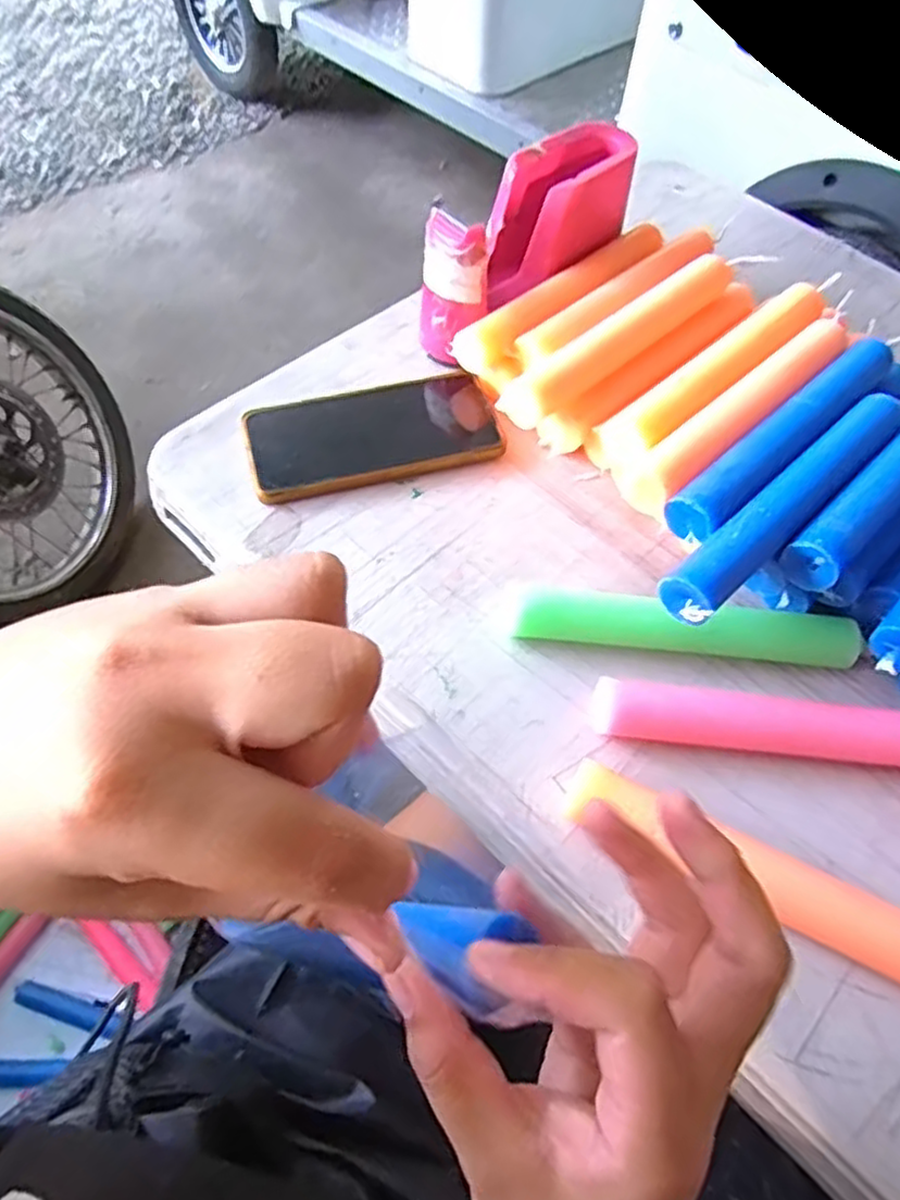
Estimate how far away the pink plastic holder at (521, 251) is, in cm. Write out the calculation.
Endpoints: (419, 318), (636, 142)
Real size ≈ 19.5 cm
Apparent size = √((636 - 419)² + (318 - 142)²) = 279 px
Focal length ≈ 730 px
Depth = focal length × real size / apparent size = 730 × 19.5 / 279 = 51.0 cm
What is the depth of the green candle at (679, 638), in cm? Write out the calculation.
Endpoints: (515, 611), (863, 644)
Real size ≈ 19.2 cm
Apparent size = √((863 - 515)² + (644 - 611)²) = 350 px
Depth = focal length × real size / apparent size = 730 × 19.2 / 350 = 40.0 cm
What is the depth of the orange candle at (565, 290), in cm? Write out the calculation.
Endpoints: (474, 375), (646, 223)
Real size ≈ 16.1 cm
Apparent size = √((646 - 474)² + (375 - 223)²) = 230 px
Depth = focal length × real size / apparent size = 730 × 16.1 / 230 = 51.1 cm
